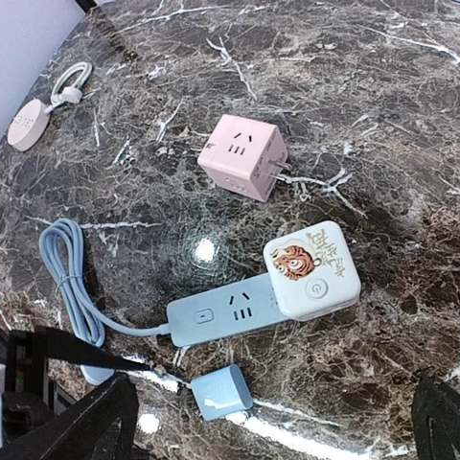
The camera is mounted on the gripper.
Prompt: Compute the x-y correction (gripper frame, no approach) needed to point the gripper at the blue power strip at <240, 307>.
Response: 31 millimeters to the left and 92 millimeters down

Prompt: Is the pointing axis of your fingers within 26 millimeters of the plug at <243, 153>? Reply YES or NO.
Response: NO

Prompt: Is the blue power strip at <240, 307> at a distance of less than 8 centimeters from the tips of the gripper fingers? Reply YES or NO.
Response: NO

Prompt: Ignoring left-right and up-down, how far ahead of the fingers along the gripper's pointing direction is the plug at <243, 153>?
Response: About 226 millimeters

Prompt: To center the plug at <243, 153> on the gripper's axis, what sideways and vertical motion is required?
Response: 29 millimeters to the left and 26 millimeters up

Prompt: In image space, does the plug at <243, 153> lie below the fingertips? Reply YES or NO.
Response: NO

